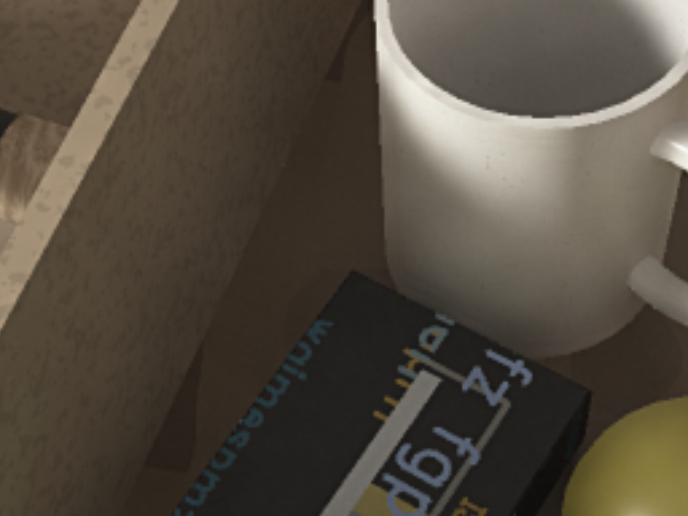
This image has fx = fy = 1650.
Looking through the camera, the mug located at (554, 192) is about 15.6 inches away.
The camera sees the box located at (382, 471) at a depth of 16.3 inches.
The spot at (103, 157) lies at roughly 14.2 inches from the camera.
